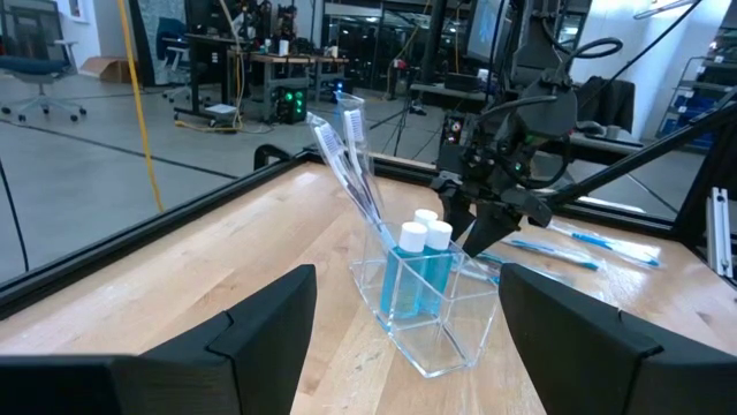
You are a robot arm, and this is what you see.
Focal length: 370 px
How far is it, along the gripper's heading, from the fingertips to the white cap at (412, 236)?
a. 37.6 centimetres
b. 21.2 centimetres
b
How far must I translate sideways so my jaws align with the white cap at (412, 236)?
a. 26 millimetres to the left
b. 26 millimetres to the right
b
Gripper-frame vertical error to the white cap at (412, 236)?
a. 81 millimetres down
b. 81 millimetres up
a
